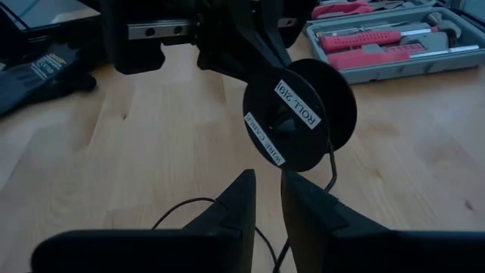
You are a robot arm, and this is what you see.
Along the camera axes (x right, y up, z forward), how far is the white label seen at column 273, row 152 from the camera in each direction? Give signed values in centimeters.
(2.0, -1.0, 16.5)
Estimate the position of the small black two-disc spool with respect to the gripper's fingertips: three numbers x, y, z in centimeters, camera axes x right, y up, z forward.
(2.0, 3.7, 3.0)
